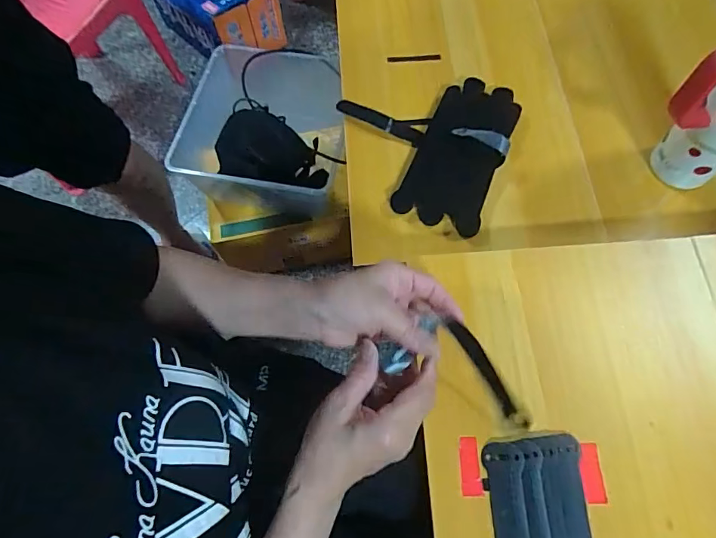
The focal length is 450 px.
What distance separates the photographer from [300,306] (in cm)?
37.2

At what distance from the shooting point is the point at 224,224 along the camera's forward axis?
910mm

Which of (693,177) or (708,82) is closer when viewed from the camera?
(708,82)

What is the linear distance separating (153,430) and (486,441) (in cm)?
28.1

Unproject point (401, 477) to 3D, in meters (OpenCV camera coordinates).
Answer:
(0.047, 0.225, 0.488)

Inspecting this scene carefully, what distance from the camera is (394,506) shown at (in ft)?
1.550

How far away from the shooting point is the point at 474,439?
41.0 cm

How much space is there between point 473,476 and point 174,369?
0.271 meters

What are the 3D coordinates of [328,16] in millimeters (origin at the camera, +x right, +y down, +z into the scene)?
(-91, -792, 1417)

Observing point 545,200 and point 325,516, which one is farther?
point 545,200

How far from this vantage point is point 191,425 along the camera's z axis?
12.08 inches

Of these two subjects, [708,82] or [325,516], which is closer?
[325,516]

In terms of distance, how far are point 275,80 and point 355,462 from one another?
81.2 cm

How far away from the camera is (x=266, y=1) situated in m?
1.211

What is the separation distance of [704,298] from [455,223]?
0.261m

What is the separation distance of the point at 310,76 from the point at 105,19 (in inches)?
25.06

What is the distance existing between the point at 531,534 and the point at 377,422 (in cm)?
17.1

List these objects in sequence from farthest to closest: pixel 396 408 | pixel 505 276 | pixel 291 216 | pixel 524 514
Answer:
pixel 291 216 > pixel 505 276 > pixel 524 514 > pixel 396 408

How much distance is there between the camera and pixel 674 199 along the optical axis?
568mm

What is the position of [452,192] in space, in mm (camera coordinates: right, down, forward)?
(116, -94, 552)

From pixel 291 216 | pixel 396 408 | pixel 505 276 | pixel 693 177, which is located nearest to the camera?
pixel 396 408

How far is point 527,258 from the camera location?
0.475 meters

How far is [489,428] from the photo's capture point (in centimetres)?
41.0
